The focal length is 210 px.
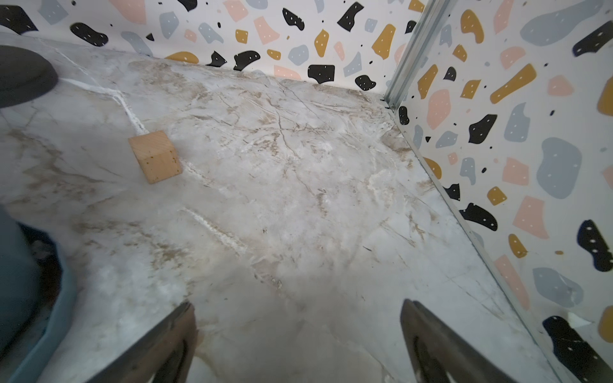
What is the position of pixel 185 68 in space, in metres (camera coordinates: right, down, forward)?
(-0.185, -0.181, 0.343)

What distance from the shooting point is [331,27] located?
15.09 inches

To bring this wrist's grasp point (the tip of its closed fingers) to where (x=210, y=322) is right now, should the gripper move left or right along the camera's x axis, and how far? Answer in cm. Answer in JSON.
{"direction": "left", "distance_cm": 6.1}

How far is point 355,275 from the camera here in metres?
0.184

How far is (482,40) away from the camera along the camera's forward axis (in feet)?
1.020

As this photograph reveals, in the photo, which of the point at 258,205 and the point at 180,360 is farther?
the point at 258,205

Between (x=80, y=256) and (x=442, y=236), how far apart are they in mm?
319

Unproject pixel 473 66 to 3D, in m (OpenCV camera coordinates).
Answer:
(0.258, -0.173, 0.322)

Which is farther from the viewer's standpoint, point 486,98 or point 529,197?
point 486,98

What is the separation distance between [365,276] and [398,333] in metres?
0.043

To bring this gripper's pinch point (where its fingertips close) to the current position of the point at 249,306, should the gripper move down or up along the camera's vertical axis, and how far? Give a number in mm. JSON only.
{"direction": "down", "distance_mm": 27}

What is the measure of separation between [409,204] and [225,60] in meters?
0.391

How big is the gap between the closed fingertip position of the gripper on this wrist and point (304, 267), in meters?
0.085

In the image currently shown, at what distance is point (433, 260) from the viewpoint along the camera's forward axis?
0.211 metres

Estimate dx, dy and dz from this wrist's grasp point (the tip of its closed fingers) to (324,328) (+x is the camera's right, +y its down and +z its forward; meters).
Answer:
(0.016, 0.042, 0.059)

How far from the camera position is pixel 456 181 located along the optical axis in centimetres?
34.1

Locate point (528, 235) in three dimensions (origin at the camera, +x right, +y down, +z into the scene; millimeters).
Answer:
(266, 49, 251)

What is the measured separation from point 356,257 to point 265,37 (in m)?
0.381

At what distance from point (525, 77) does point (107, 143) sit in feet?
1.575

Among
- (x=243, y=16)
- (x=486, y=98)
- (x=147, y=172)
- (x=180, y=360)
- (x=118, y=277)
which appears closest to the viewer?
(x=180, y=360)

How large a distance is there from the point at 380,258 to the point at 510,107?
0.262m

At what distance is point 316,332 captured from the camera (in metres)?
0.152

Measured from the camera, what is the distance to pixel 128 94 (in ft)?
0.895

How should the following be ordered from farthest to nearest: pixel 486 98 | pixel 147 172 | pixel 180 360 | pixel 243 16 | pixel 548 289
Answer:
1. pixel 243 16
2. pixel 486 98
3. pixel 548 289
4. pixel 147 172
5. pixel 180 360

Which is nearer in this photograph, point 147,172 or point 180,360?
point 180,360

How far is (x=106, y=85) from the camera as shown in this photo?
0.275 meters

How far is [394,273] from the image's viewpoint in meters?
0.193
